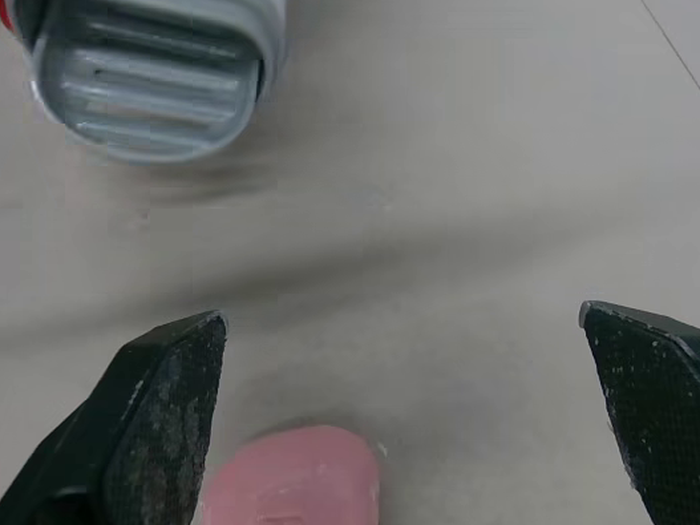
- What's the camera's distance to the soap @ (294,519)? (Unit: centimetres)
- Around 12.1 cm.
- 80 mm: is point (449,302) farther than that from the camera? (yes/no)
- yes
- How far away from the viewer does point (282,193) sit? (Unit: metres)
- 0.186 m, roughly.
